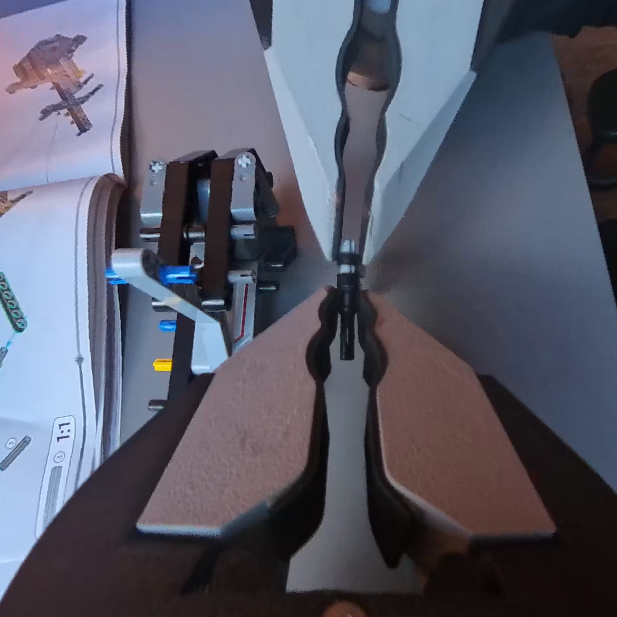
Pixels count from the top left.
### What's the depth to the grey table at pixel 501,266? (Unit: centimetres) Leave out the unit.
18.8

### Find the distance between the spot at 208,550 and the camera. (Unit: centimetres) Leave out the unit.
6.2

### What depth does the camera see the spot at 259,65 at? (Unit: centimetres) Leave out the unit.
28.1

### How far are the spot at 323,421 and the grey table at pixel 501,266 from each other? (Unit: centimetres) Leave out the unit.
13.9

